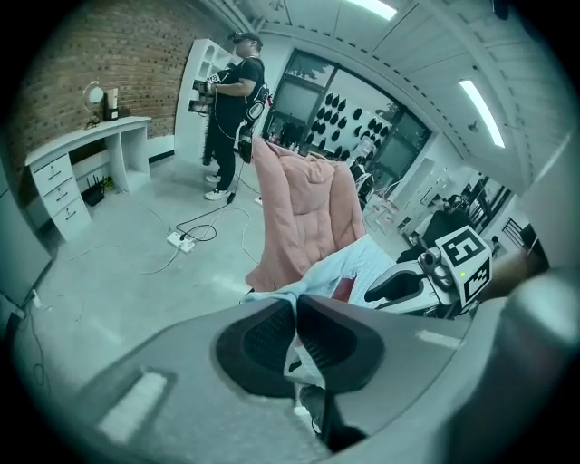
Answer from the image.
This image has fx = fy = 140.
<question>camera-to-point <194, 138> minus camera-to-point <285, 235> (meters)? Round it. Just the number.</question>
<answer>1.3</answer>
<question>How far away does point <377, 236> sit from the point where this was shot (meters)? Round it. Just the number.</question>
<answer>2.3</answer>
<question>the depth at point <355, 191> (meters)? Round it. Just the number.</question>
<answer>0.7</answer>
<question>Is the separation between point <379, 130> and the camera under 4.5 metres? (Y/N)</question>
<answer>Y.</answer>
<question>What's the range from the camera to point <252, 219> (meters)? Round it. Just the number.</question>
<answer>1.4</answer>
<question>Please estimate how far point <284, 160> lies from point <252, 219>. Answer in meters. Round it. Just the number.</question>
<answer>1.1</answer>
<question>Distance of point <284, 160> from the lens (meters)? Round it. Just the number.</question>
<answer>0.4</answer>
